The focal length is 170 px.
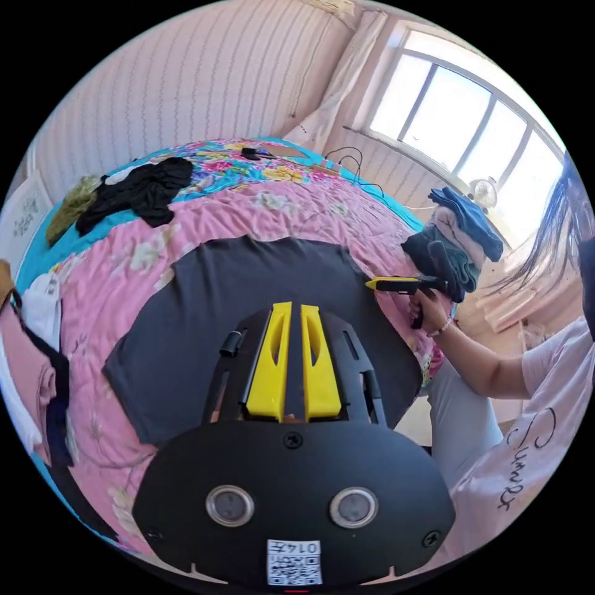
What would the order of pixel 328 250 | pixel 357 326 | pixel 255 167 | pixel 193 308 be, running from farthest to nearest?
pixel 255 167 → pixel 328 250 → pixel 357 326 → pixel 193 308

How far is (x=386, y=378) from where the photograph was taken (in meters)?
0.30

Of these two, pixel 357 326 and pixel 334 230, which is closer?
pixel 357 326

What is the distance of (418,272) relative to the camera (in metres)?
0.54

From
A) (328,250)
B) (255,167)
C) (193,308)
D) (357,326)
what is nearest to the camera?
(193,308)

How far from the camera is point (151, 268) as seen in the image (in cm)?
30.6

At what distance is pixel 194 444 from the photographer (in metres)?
0.04

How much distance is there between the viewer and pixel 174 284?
302 millimetres

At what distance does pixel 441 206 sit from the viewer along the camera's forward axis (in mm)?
434

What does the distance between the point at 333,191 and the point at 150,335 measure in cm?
85.7

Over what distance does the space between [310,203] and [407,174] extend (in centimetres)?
128.3

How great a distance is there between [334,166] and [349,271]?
2.934 feet

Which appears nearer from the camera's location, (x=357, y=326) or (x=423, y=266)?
(x=357, y=326)

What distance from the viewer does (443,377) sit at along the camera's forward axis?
37.4 centimetres

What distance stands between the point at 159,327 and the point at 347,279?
0.41 meters

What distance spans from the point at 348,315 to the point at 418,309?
0.551ft

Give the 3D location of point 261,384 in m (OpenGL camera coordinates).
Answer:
(-0.016, -0.034, -0.069)

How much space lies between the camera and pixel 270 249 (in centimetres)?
41.1

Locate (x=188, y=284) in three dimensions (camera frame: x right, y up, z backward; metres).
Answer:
(-0.228, 0.040, -0.311)

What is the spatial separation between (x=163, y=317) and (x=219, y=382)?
28.9cm

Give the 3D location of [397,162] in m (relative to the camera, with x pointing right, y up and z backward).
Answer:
(0.860, 1.244, -1.092)

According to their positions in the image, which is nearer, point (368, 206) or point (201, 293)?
point (201, 293)

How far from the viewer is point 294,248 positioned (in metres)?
0.43
